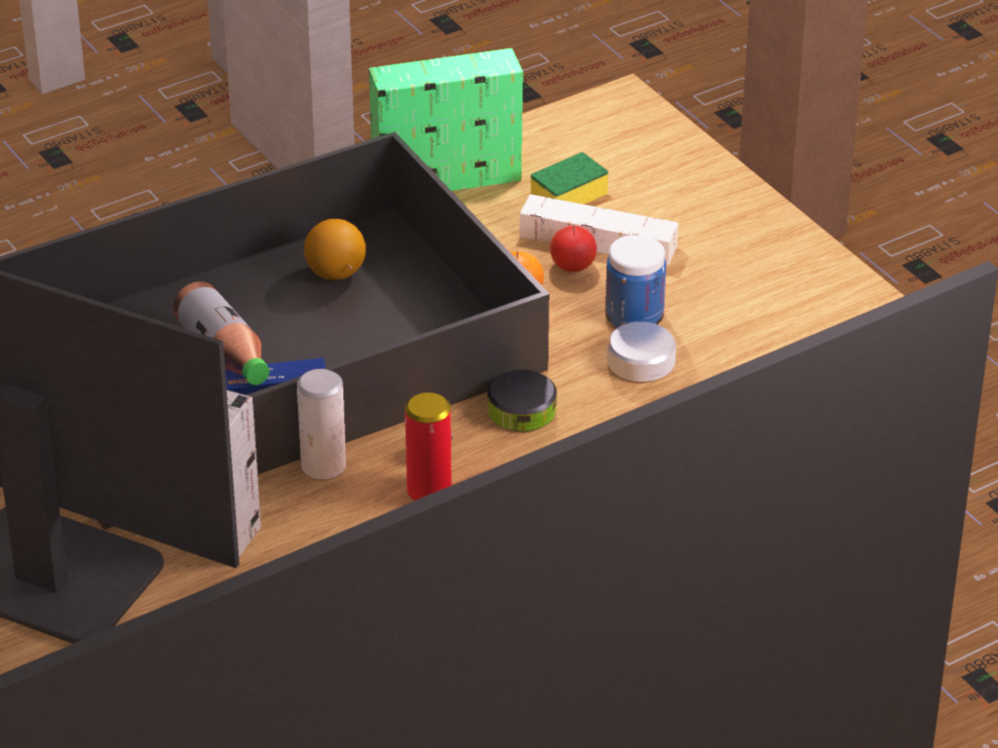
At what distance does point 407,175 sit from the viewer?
12.602ft

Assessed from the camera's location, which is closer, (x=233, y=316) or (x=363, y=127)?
(x=233, y=316)

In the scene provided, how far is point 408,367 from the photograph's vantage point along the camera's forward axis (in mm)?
3531

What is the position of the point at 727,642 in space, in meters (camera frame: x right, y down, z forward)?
(0.289, 0.339, 3.714)

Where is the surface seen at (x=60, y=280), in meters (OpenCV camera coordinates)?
(-0.551, -0.117, 3.700)

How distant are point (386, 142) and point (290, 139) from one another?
1.540 meters

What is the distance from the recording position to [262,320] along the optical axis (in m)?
3.729

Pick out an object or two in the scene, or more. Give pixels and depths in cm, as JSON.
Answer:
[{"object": "sponge", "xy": [571, 180], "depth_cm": 390.5}]

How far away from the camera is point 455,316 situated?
373.7 centimetres

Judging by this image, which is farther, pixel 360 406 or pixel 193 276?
pixel 193 276

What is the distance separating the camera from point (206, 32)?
5.836m

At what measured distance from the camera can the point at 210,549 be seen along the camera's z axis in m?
3.205

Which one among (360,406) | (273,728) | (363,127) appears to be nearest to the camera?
(273,728)

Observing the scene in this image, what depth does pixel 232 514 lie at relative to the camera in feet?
10.353

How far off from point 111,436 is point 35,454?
3.75 inches

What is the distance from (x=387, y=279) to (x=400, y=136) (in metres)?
0.193

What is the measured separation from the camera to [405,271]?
381.0 cm

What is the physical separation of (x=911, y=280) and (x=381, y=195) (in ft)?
5.218
